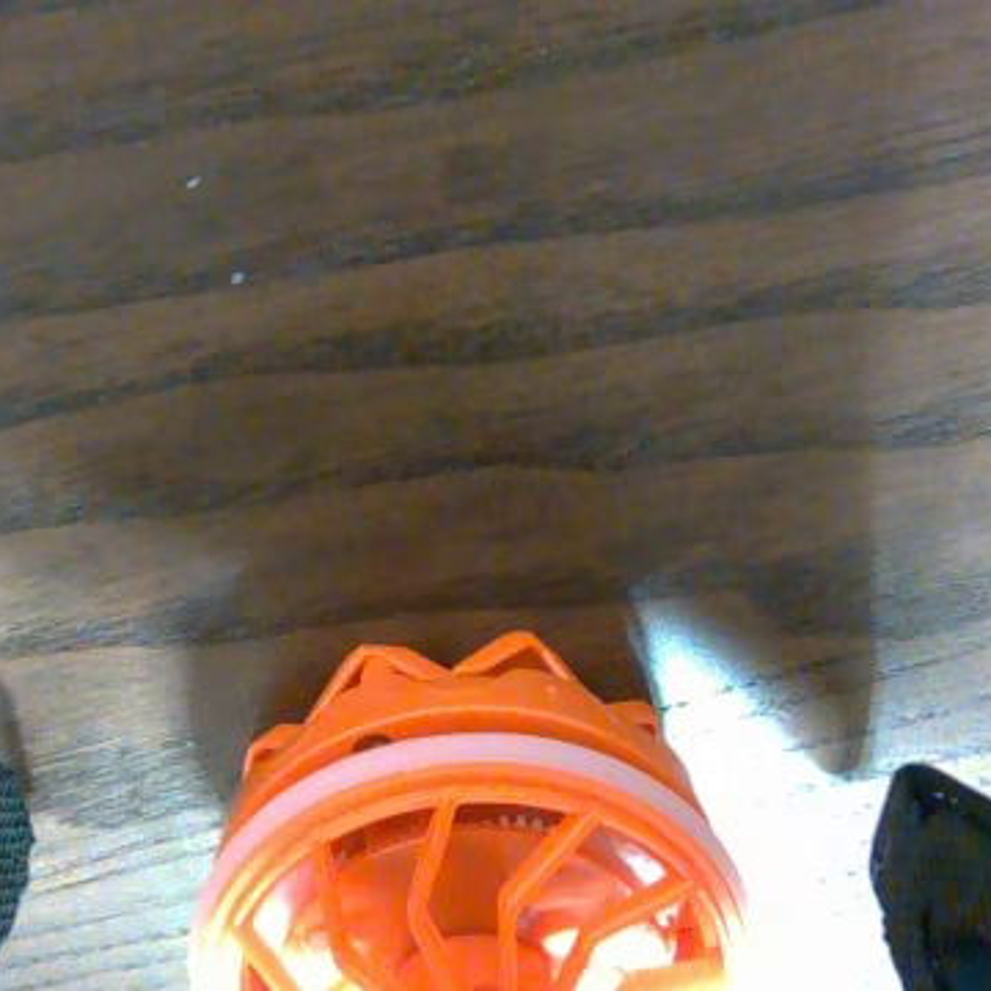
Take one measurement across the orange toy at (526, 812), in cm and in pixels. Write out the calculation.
Physical size ≈ 4.1 cm
Edges: (235, 812), (700, 812)
Size in pixels = 700 − 235 = 465 px
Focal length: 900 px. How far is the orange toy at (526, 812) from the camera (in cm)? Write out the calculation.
Distance from the camera = focal length × physical size ÷ size in pixels = 900 × 4.1 ÷ 465 = 7.9 cm
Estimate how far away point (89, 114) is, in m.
0.076
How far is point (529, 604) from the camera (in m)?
0.094
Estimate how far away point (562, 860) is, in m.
0.074
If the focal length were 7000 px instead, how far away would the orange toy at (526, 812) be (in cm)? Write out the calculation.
Distance from the camera = focal length × physical size ÷ size in pixels = 7000 × 4.1 ÷ 465 = 61.7 cm
